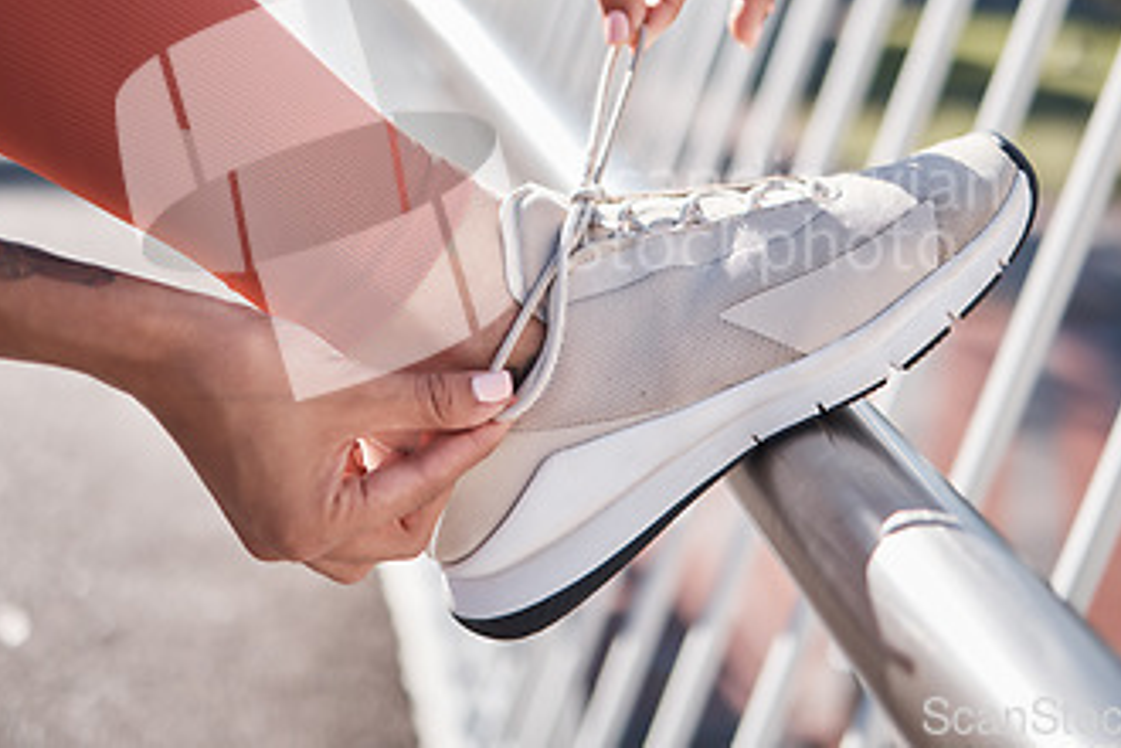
The estimated width of the white running shoe at (x=708, y=351) is eleven centimetres.
The shoe sole at (x=732, y=436) lies at a distance from the white running shoe at (x=708, y=351) of about four centimetres.
The longest visible dimension of the shoe sole at (x=732, y=436) is twenty-six centimetres.
